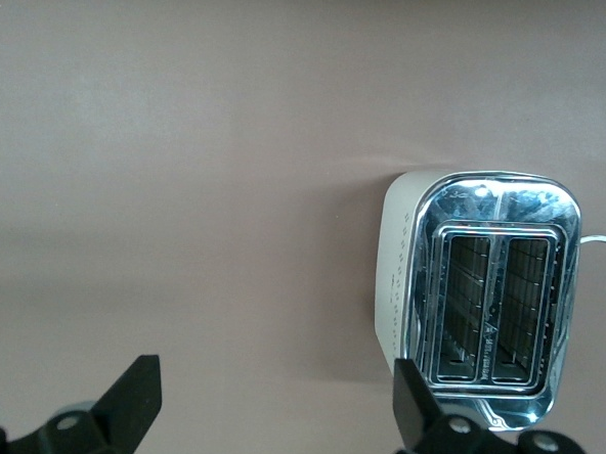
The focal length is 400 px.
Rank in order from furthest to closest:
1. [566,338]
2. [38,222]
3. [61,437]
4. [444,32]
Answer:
[38,222] > [444,32] > [566,338] > [61,437]

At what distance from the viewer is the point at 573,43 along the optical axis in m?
0.493

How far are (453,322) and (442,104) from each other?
10.86 inches

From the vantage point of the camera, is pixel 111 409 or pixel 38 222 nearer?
pixel 111 409

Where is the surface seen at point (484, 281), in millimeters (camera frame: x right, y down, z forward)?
(166, 50, 361)

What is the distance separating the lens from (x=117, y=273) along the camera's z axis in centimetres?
54.5

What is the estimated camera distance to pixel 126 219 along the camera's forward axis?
0.533 meters

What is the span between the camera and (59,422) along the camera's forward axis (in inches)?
4.13

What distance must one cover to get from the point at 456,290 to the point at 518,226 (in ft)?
0.314

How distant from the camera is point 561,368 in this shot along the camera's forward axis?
0.372 meters

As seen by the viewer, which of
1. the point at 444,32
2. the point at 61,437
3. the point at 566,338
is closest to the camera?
the point at 61,437

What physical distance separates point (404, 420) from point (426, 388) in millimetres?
18

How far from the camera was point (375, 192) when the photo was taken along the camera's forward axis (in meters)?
0.524

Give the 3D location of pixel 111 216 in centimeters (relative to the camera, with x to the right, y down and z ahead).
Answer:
(-25.8, -1.5, 53.3)

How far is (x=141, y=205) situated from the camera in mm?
530

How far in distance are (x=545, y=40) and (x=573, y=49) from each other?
0.039m

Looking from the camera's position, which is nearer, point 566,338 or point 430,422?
point 430,422

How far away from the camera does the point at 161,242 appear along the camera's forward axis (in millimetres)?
538

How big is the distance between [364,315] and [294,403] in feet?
0.545

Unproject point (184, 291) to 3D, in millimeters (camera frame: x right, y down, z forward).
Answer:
(-163, 90, 548)

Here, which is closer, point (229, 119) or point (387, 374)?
point (229, 119)

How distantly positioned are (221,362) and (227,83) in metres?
0.382

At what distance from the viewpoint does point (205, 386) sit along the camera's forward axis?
1.868 ft
